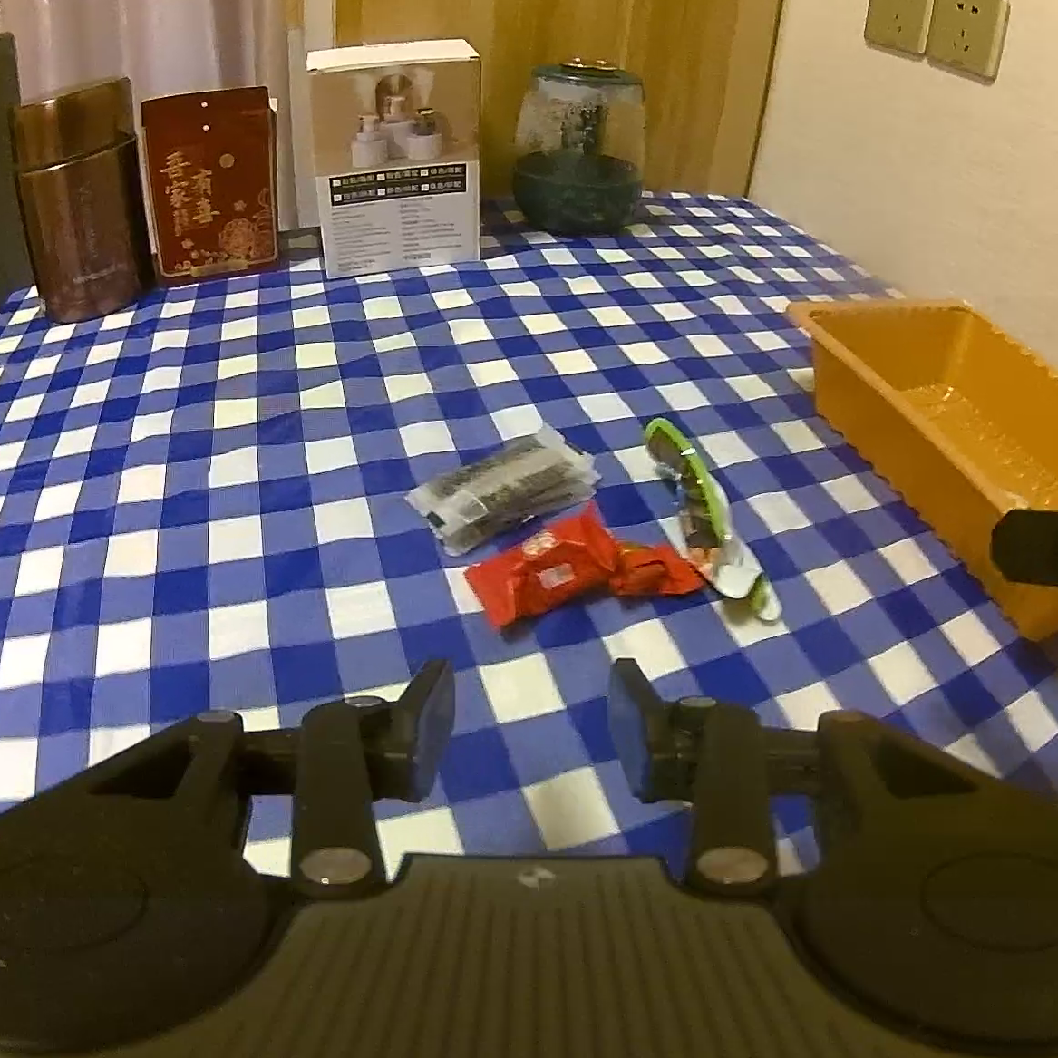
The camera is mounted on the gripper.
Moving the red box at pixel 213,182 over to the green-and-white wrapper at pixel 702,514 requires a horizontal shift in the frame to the right.
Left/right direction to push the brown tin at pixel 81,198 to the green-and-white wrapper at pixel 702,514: right.
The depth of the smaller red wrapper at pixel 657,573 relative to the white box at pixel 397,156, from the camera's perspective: closer.
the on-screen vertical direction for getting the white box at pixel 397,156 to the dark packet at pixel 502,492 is down
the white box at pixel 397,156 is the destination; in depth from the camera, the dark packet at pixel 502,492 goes farther
